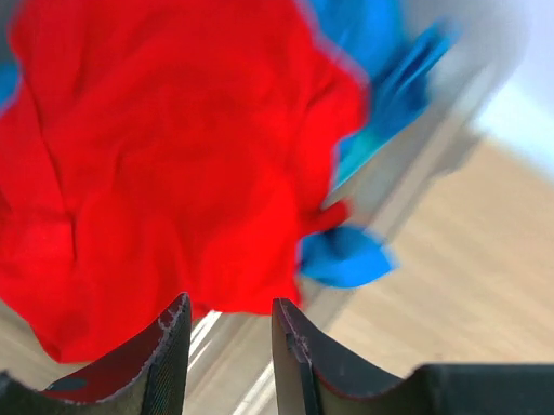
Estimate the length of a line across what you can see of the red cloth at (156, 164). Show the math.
True span ≈ 22.2 cm
Edge pixels: (19, 61), (296, 270)
Span in pixels = √((296 - 19)² + (270 - 61)²) = 347 px
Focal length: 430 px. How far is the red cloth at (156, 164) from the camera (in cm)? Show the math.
Distance from the camera = focal length × true span / span in pixels = 430 × 22.2 / 347 = 27.5 cm
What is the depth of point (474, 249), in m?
0.376
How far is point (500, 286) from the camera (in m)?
0.379
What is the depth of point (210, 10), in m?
0.268
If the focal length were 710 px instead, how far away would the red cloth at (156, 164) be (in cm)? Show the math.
Distance from the camera = focal length × true span / span in pixels = 710 × 22.2 / 347 = 45.4 cm
